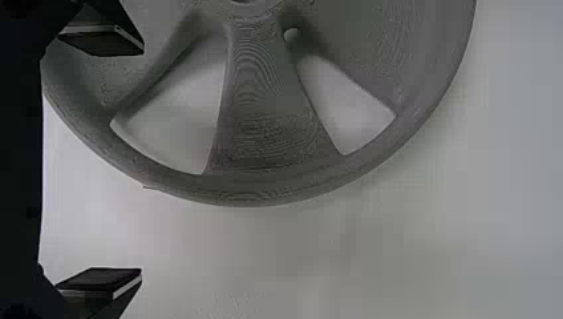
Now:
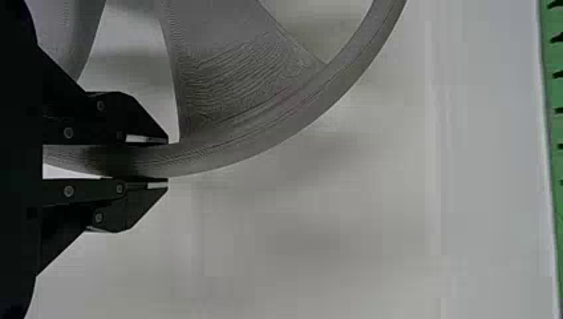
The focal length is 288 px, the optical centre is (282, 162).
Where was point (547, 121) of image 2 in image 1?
out of view
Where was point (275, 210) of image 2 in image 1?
[427, 282]
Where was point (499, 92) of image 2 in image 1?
out of view
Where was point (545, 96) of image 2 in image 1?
out of view
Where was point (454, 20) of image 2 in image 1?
out of view
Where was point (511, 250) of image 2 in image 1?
out of view
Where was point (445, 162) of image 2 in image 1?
out of view
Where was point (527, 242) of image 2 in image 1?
out of view
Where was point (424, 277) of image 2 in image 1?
out of view
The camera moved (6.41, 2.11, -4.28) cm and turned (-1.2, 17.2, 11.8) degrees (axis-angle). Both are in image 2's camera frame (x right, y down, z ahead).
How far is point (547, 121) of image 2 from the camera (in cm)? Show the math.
Same point in image 1: out of view, so can't triangulate
Depth ≈ 40.6 cm
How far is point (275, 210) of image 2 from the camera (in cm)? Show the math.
Same point in image 1: (427, 282)
Lens distortion: small
With the camera's turn undone = (427, 282) rotated by (1.2, -17.2, -11.8) degrees = (348, 243)
Disparity in x = 348 - 275 = 73 px
Pixels from centre = 348 - 282 = 66 px
Depth = (focal length * move right - pixels from centre * move ahead) / disparity = (288 * 6.41 - 66 * (-4.28)) / 73 = (1846.08 - (-282.48)) / 73 = 2128.56 / 73 = 29.2 cm
